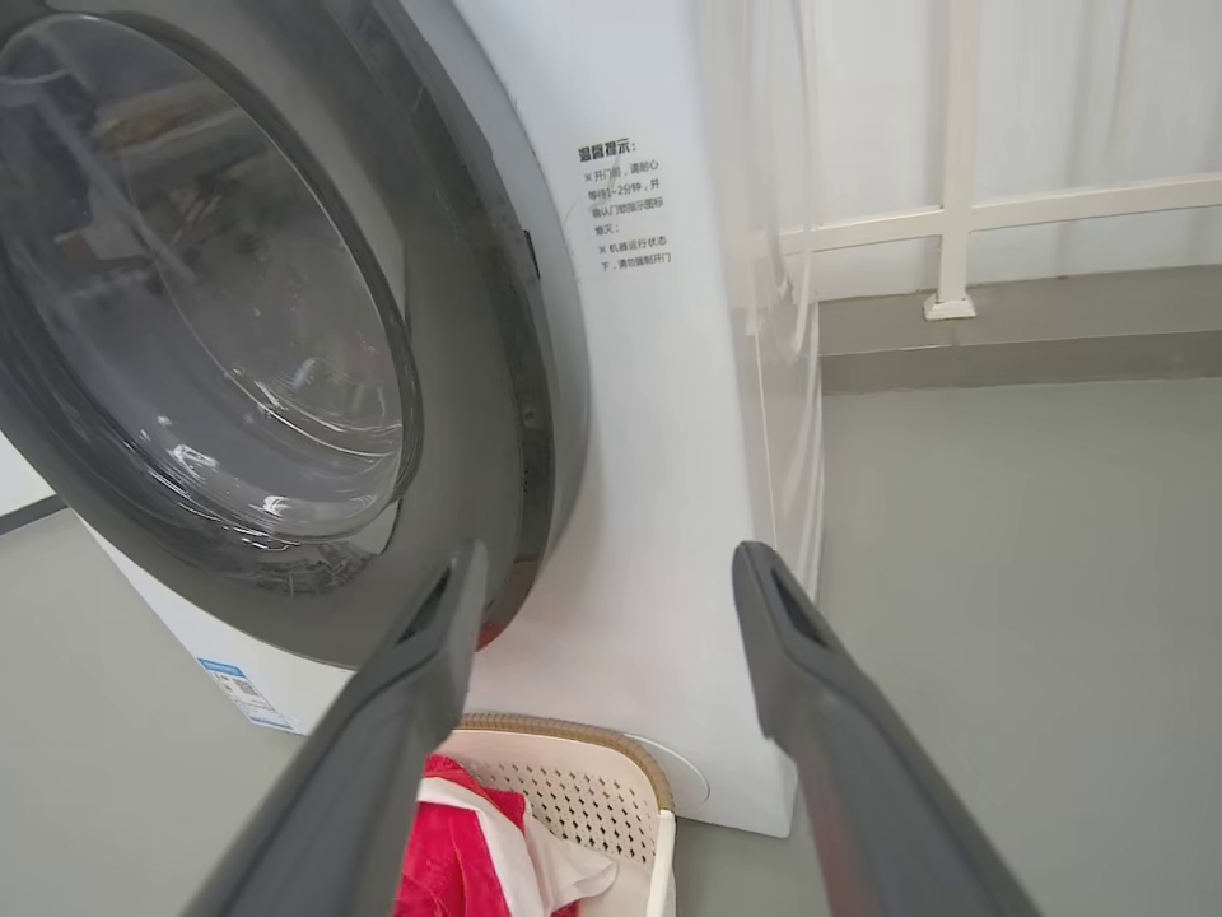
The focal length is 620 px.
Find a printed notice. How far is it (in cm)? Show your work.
Location: (625, 205)
Edge pixels: (617, 139), (633, 271)
Size in the image = sqrt((633 - 617)^2 + (271 - 139)^2) = 133 px
True size ≈ 4.8 cm
Distance = focal length * true size / size in the image = 620 * 4.8 / 133 = 22.4 cm
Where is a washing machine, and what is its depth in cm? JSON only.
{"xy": [451, 329], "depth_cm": 24.9}
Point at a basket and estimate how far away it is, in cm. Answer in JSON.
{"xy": [586, 774], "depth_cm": 45.9}
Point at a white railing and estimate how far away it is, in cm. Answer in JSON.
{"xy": [1169, 199], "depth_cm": 83.9}
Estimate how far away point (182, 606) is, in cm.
58.2
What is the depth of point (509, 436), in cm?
26.7
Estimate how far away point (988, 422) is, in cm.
83.6
